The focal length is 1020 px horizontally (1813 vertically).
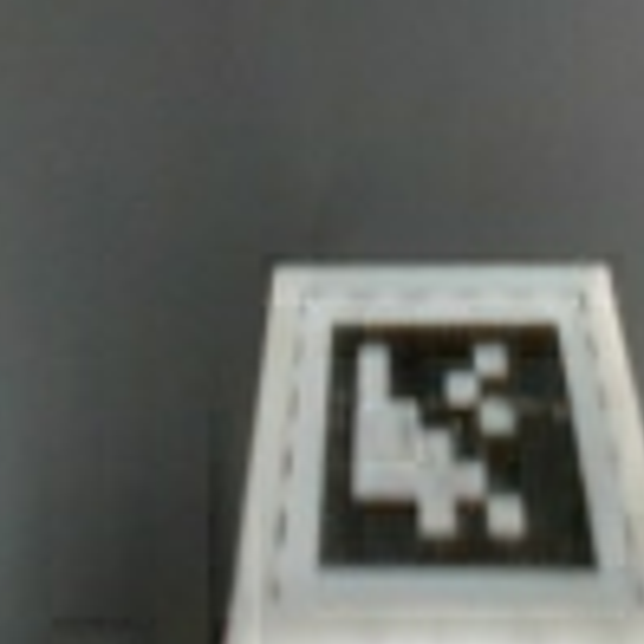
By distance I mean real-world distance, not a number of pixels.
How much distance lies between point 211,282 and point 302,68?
1.28 inches

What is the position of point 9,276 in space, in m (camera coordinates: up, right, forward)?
(0.005, -0.064, 0.215)

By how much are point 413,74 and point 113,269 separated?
0.066 m

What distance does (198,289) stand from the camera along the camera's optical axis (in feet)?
0.712

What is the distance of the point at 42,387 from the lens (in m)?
0.221

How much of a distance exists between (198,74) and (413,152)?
0.147ft

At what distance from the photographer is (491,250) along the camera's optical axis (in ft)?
0.709

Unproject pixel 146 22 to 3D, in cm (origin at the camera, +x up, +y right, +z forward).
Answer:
(3.3, -3.5, 20.4)

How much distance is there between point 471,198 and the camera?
21.3 cm

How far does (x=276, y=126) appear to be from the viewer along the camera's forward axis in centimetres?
20.9

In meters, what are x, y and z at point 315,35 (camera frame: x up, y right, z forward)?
(0.032, -0.001, 0.205)

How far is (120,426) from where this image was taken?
22.4cm

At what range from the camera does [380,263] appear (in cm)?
21.6

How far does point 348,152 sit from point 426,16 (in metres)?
0.023

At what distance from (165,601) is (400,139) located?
0.079m

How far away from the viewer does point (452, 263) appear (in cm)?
21.6

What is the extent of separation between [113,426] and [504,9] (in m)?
0.096

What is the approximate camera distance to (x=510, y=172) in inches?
8.35
